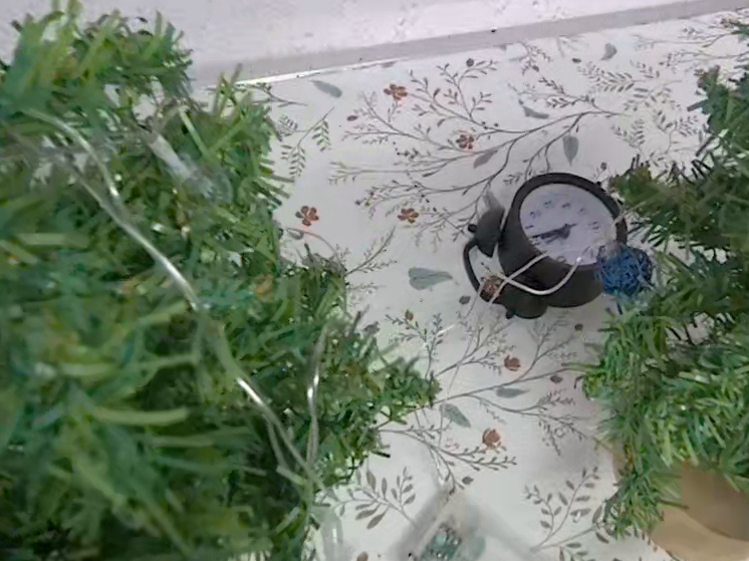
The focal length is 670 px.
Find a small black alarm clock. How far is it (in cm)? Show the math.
Pixel: (557, 235)
Edge pixels: (536, 175), (568, 307)
Span in the image = sqrt((568 - 536)^2 + (307 - 175)^2) = 136 px
Physical span: about 9.3 cm
Depth = focal length * physical span / span in the image = 670 * 9.3 / 136 = 45.8 cm
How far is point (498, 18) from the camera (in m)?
0.638
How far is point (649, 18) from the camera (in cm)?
65.8
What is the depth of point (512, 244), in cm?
47.3
